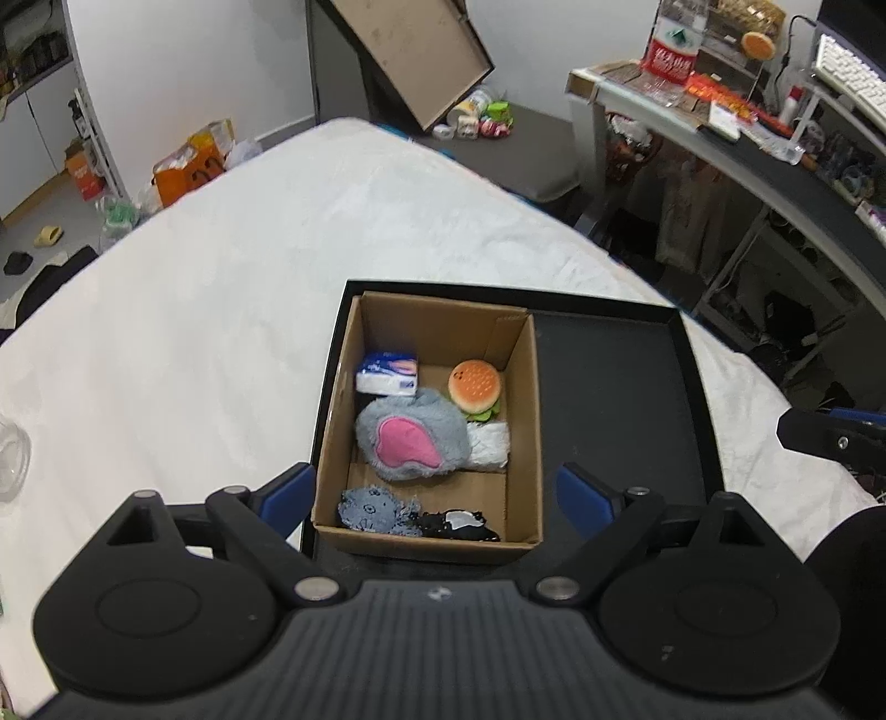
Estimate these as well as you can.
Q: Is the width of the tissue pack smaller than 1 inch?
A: no
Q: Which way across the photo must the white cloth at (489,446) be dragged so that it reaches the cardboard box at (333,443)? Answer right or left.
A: left
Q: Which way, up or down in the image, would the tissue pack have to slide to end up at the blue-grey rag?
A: down
